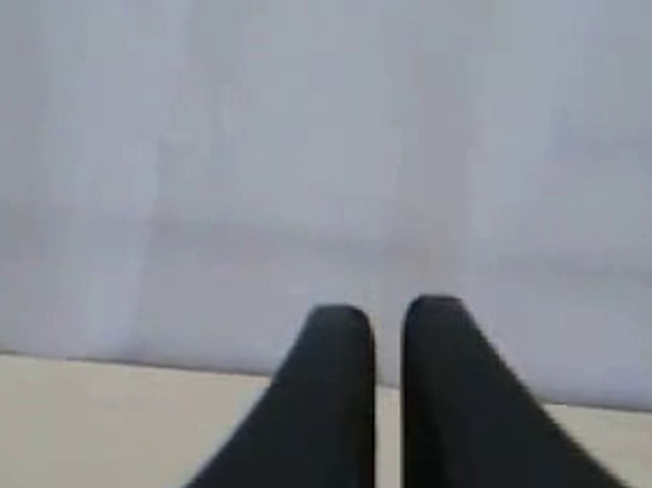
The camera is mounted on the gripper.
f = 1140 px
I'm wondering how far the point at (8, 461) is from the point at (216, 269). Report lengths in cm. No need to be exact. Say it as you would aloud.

nineteen centimetres

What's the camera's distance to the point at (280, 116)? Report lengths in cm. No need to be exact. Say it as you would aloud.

seventy-eight centimetres

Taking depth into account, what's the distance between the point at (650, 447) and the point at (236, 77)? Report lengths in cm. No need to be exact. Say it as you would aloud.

forty centimetres

